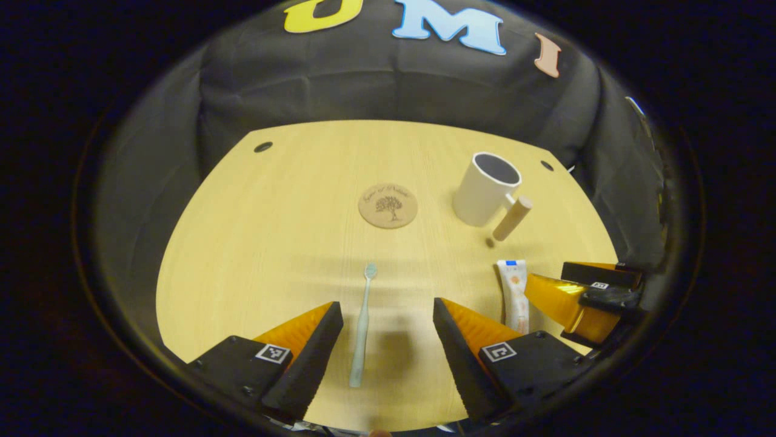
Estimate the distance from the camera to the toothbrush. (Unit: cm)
18.6 cm

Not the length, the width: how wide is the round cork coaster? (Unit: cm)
9.4 cm

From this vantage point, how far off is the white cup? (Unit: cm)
21.9 cm

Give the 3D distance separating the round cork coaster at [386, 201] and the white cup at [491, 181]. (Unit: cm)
16.5 cm

